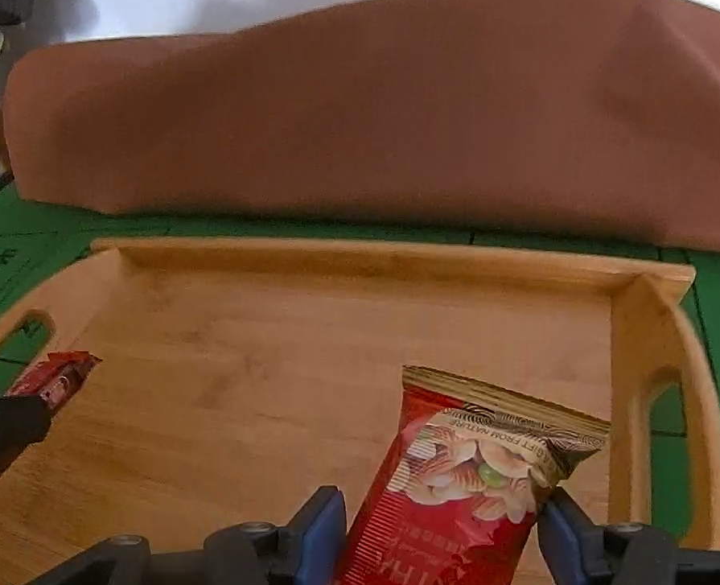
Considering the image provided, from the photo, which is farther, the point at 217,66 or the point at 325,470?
the point at 217,66

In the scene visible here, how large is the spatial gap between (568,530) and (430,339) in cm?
18.5

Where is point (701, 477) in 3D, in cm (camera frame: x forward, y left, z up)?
(16.4, -10.9, -5.8)

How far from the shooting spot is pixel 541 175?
1.188 ft

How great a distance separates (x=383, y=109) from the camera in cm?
41.4

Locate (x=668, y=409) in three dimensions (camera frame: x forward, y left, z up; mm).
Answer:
(238, -136, -50)

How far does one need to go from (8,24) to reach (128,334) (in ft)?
2.498

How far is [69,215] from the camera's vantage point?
20.60 inches

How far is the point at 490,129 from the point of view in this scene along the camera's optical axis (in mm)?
391

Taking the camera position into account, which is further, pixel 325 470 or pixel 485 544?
pixel 325 470

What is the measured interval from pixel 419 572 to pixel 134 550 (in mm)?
59

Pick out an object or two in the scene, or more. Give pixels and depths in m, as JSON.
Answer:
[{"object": "brown cloth", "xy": [449, 123], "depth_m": 0.400}, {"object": "red nut packet", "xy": [457, 517], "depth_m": 0.119}]

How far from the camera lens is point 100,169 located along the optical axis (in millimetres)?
480

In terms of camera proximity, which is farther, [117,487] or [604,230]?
[604,230]

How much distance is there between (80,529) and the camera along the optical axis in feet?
0.736

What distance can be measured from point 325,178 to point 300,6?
57.7 centimetres

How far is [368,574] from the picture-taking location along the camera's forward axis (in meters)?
0.116

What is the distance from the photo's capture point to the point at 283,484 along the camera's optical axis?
0.231m
